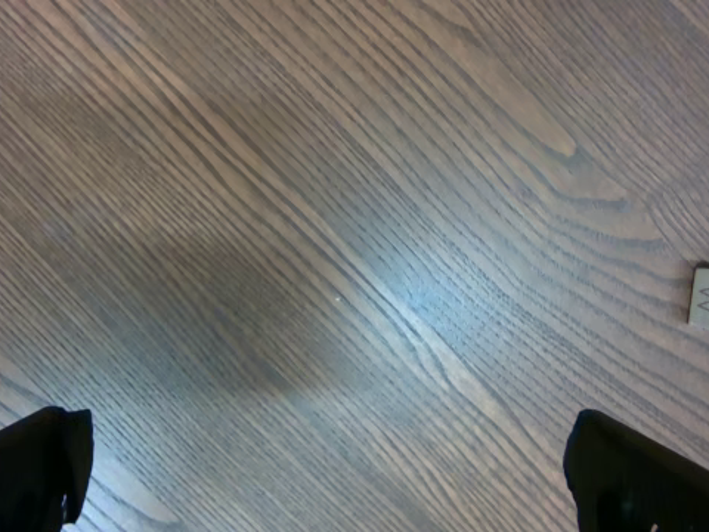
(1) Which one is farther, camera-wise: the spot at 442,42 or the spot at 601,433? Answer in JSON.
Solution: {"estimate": "spot at 442,42"}
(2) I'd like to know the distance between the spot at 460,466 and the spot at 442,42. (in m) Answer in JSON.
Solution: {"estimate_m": 0.222}
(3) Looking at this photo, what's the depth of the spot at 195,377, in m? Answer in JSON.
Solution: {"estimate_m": 0.236}
